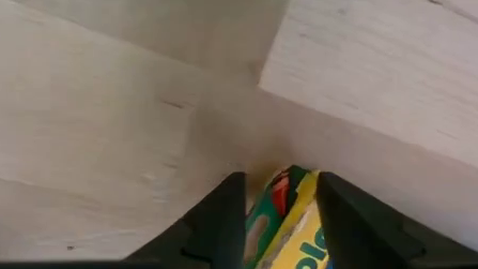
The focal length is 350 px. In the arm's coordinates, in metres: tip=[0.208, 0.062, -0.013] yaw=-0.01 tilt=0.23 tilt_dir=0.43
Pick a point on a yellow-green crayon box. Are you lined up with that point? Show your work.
Yellow-green crayon box: at (287, 233)
Where the gripper would land: (287, 187)
Gap right in the picture ≈ -0.002 m
Gap up in the picture ≈ -0.012 m
Picture right, in the arm's axes = (cos(yaw), sin(yaw)) = (cos(-0.01), sin(-0.01)) = (1.000, -0.010)
Picture up, in the arm's axes = (-sin(yaw), cos(yaw)) = (0.010, 1.000)
Move = gap right × picture right + gap up × picture up = -0.002 × (1.000, -0.010) + (-0.012) × (0.010, 1.000) = (-0.002, -0.012) m
New position = tip + move = (0.208, 0.062) + (-0.002, -0.012) = (0.206, 0.050) m
Length of the move = √((-0.002)² + (-0.012)²) = 0.012 m
Lined up (within 0.02 m)? 0.012 < 0.02, so yes
